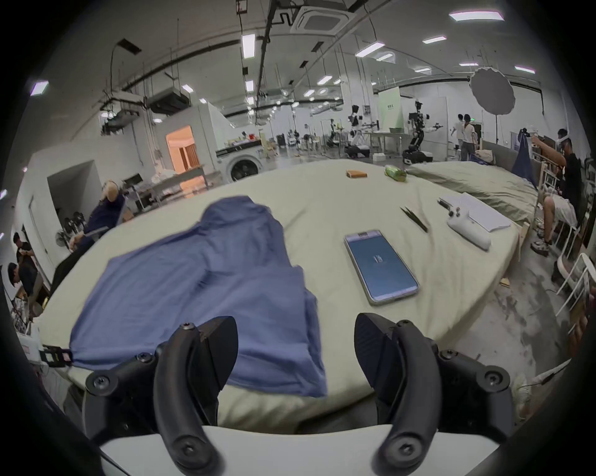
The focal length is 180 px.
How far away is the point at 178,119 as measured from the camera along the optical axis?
4.681 m

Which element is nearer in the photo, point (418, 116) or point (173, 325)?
point (173, 325)

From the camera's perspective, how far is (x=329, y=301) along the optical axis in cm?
21.9

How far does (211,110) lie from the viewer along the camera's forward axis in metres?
5.108

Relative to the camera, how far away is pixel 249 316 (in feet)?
0.651

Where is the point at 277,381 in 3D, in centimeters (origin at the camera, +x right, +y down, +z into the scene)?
(-2.1, 14.5, 13.9)

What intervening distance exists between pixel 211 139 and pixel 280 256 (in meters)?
7.212

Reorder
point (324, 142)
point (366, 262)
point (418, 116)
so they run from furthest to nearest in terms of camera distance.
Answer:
point (324, 142) → point (418, 116) → point (366, 262)

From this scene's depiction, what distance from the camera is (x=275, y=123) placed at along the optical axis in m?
6.840

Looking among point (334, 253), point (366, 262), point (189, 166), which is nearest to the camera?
point (366, 262)

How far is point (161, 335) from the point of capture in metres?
0.192

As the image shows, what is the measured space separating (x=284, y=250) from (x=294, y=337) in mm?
166

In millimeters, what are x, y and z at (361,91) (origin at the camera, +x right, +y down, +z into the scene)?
(2483, -5747, 5027)

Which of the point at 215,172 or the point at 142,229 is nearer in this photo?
the point at 142,229

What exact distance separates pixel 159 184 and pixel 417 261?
2578 millimetres

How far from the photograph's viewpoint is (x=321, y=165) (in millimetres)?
1031

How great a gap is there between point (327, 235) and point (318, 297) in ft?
0.505

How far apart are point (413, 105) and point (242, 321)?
5.205 m

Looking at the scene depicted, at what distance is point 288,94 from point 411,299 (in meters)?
9.504

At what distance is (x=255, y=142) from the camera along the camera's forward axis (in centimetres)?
190.4

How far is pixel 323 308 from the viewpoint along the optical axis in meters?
0.211

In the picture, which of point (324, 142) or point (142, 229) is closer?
point (142, 229)

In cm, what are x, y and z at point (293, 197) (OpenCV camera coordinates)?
(-1.7, -13.6, 57.8)
